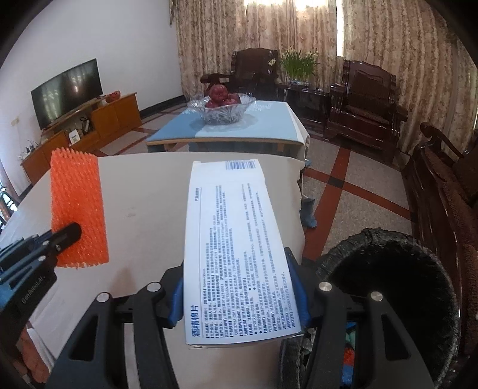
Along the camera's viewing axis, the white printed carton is nine centimetres out.
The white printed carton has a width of five centimetres.
